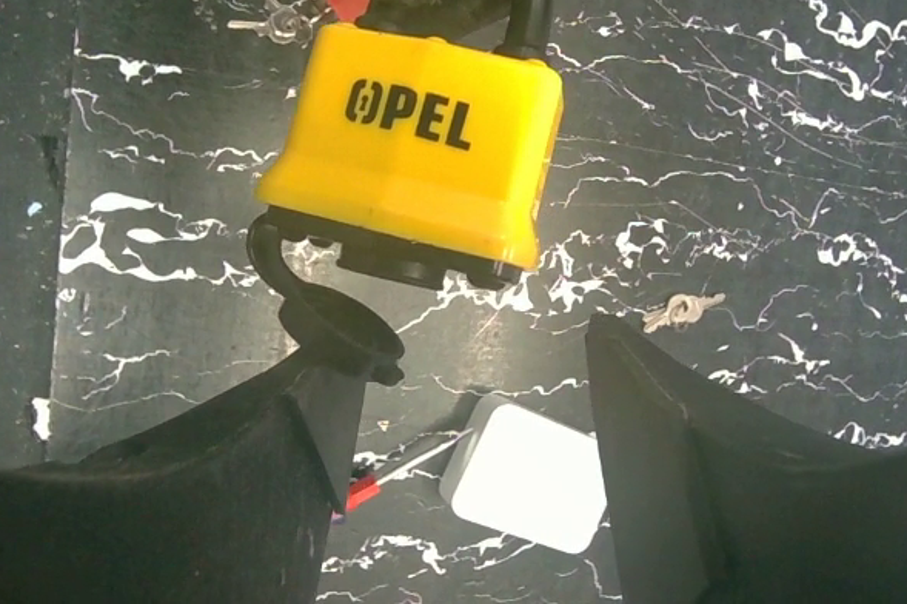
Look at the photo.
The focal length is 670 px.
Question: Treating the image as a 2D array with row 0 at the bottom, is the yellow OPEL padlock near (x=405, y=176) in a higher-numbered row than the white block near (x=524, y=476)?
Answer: yes

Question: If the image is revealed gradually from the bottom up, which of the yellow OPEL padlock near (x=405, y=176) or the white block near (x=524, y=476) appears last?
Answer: the yellow OPEL padlock

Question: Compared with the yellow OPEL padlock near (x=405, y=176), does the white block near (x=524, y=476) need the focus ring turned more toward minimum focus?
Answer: no

